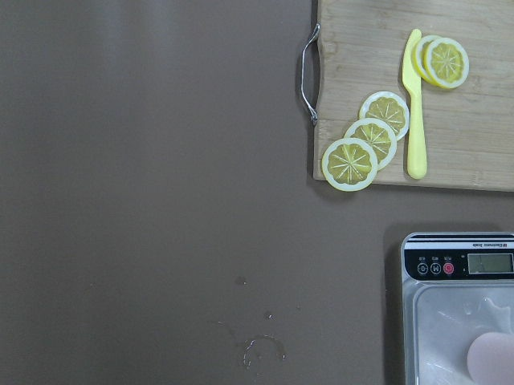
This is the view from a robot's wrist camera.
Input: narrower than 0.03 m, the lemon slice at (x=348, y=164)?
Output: no
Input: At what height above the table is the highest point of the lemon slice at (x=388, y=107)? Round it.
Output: 0.02 m
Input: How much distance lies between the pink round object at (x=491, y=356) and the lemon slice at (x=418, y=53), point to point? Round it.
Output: 0.31 m
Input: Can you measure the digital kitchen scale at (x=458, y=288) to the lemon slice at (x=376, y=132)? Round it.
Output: 0.18 m
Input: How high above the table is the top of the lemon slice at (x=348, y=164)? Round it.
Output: 0.03 m
